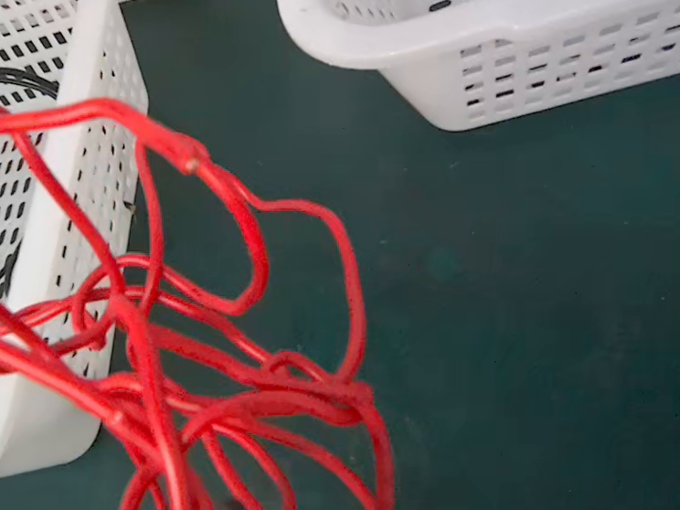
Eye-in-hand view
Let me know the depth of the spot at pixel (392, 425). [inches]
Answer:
10 in
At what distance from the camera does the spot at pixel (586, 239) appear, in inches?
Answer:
10 in
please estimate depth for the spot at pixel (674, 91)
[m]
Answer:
0.27 m
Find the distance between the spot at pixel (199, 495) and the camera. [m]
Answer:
0.09 m
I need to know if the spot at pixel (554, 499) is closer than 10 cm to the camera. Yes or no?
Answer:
no
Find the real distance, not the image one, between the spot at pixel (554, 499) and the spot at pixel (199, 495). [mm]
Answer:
168 mm
